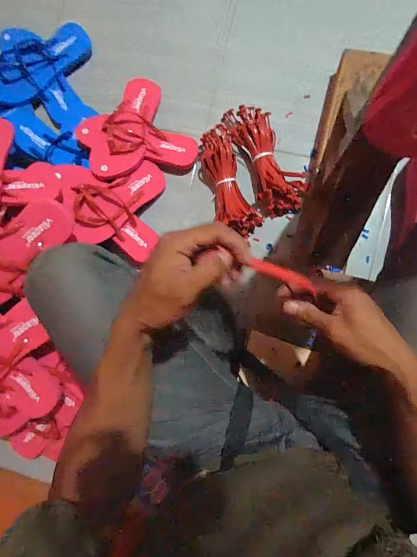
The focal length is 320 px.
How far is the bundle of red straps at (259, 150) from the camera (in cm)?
63.1
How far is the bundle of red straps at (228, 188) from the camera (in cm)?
63.1
